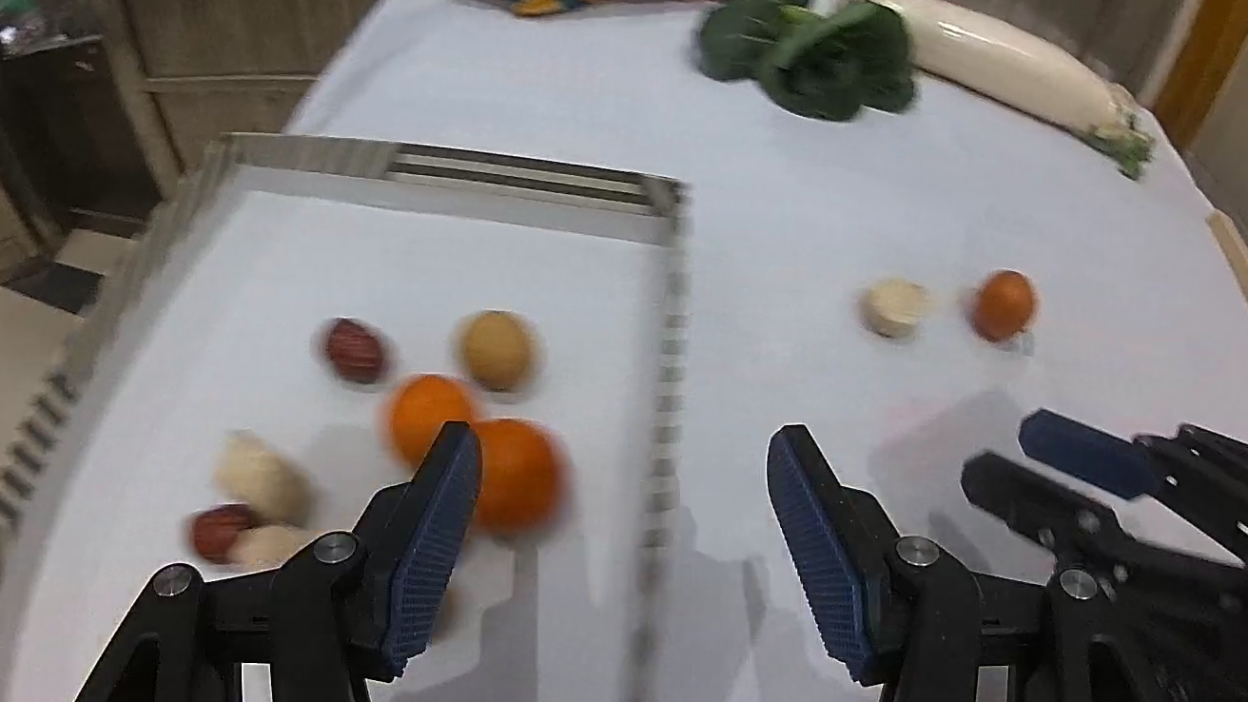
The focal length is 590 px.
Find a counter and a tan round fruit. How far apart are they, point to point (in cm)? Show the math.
Counter: pixel (802, 168), depth ≈ 30.7 cm
Tan round fruit: pixel (495, 350), depth ≈ 18.5 cm
Offset in the image plane ≈ 16.5 cm
Depth offset = 30.7 − 18.5 = 12.2 cm
Total distance = √(offset in the image plane² + depth offset²) = √(16.5² + 12.2²) = 20.5 cm
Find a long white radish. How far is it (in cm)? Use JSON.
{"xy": [1002, 57], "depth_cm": 38.1}
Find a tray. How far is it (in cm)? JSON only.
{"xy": [672, 341], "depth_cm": 21.0}
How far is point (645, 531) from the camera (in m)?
0.173
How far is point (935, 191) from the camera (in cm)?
31.1
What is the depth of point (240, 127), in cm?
80.8
